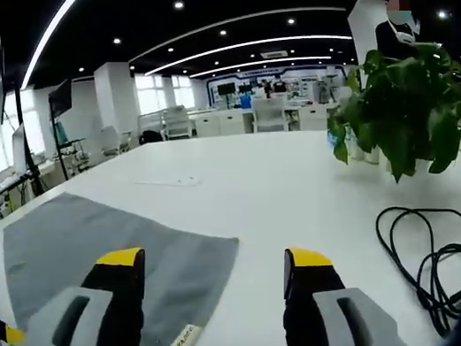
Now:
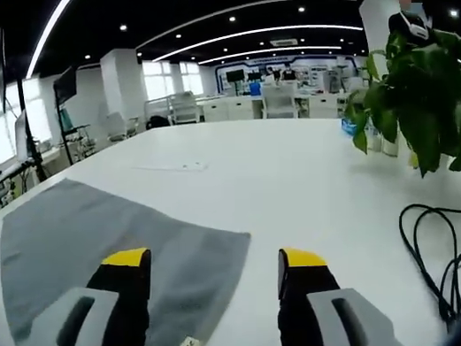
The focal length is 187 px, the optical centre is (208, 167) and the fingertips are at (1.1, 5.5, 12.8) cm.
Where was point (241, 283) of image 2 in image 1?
[229, 283]
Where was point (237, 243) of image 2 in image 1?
[227, 247]
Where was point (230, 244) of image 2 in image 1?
[220, 249]
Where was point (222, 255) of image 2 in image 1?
[214, 259]
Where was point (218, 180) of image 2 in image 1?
[210, 193]
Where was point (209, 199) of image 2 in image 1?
[202, 210]
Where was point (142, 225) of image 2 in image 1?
[143, 236]
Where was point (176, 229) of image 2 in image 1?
[174, 237]
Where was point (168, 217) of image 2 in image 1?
[167, 227]
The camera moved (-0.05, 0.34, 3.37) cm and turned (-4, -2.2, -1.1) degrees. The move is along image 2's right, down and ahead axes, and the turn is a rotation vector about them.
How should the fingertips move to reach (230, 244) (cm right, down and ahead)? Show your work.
Same point in image 1: (220, 249)
Lens distortion: too large to triangulate
Depth by eye ≈ 21.4 cm
Right of the camera ≈ 2.7 cm
Down from the camera ≈ 9.5 cm
From the fingertips = (right, down, depth) − fingertips = (2.7, 9.5, 21.4) − (1.1, 5.5, 12.8) = (1.6, 4.0, 8.6) cm
Between the fingers? no
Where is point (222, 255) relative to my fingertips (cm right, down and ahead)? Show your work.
Same point in image 1: (214, 259)
Lens distortion: too large to triangulate
Depth by eye ≈ 20.0 cm
Right of the camera ≈ 1.6 cm
Down from the camera ≈ 10.2 cm
From the fingertips = (right, down, depth) − fingertips = (1.6, 10.2, 20.0) − (1.1, 5.5, 12.8) = (0.5, 4.7, 7.2) cm
Between the fingers? no
